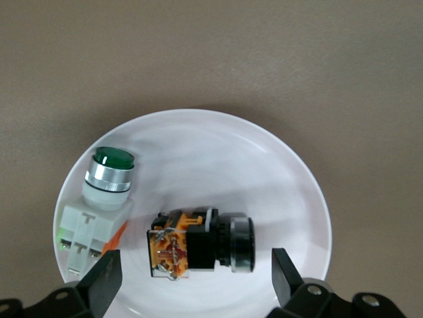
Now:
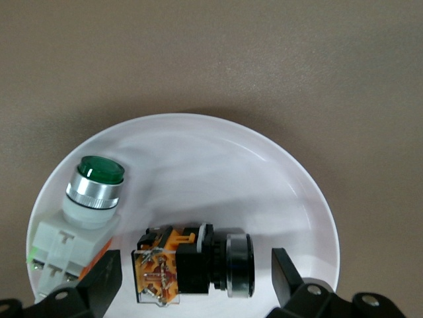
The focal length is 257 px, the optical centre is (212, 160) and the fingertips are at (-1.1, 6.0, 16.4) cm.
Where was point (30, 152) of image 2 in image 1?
[54, 143]
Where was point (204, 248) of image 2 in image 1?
[211, 228]
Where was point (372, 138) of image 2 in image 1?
[361, 132]
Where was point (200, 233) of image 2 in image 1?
[207, 216]
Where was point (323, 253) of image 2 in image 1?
[317, 238]
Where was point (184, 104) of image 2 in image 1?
[192, 100]
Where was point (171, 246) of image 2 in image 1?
[181, 227]
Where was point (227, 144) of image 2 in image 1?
[231, 136]
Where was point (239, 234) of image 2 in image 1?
[242, 217]
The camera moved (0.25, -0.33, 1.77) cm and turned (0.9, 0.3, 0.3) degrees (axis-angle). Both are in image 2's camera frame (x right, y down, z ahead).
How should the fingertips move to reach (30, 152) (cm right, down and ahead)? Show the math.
Match in image 1: (54, 143)
Lens distortion: small
Without the rotation = (54, 143) rotated by (-0.9, -0.3, -0.3) degrees = (52, 148)
Disparity in x = 52 - 30 = 22 px
Pixels from centre = 52 - 212 = -160 px
Depth = (focal length × move right - pixels from centre × move ahead) / disparity = (257 × 0.25 - (-160) × 1.77) / 22 = (64.25 - (-283.2)) / 22 = 347.45 / 22 = 15.8 cm
Right of the camera ≈ -11.4 cm
Down from the camera ≈ -0.5 cm
Offset = (right, down, depth) - fingertips = (-11.4, -0.5, 15.8) - (-1.1, 6.0, 16.4) = (-10.3, -6.5, -0.6) cm
Between the fingers? no
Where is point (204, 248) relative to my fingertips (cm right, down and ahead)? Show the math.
Match in image 1: (211, 228)
Lens distortion: small
Without the rotation = (211, 228) rotated by (-0.9, -0.3, -0.3) degrees = (210, 232)
Disparity in y = 232 - 248 = -16 px
Pixels from centre = 232 - 160 = 72 px
Depth = (focal length × move down - pixels from centre × move ahead) / disparity = (257 × (-0.33) - 72 × 1.77) / (-16) = (-84.81 - 127.44) / (-16) = -212.25 / (-16) = 13.3 cm
Right of the camera = (x - centre x) × depth / focal length = (204 - 212) × 13.3 / 257 = -0.4 cm
Down from the camera = (y - centre y) × depth / focal length = (248 - 160) × 13.3 / 257 = 4.6 cm
Offset = (right, down, depth) - fingertips = (-0.4, 4.6, 13.3) - (-1.1, 6.0, 16.4) = (0.7, -1.4, -3.1) cm
Between the fingers? maybe
